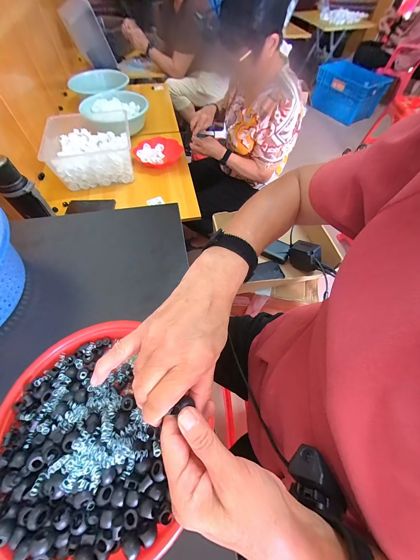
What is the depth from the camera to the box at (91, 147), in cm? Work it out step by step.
Edges: (38, 153), (131, 153)
Actual size across the view ≈ 37.8 cm
Size in the image = 131 − 38 = 93 px
Focal length ≈ 220 px
Distance = focal length × actual size ÷ size in the image = 220 × 37.8 ÷ 93 = 89.4 cm
